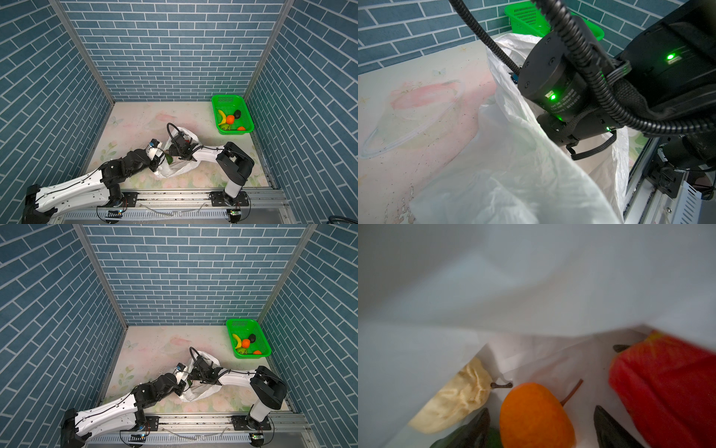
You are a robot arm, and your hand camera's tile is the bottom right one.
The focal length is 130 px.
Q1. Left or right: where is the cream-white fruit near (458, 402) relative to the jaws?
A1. left

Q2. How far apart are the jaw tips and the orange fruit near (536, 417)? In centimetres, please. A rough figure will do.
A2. 2 centimetres

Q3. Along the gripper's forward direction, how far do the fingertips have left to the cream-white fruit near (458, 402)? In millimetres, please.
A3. 13 millimetres

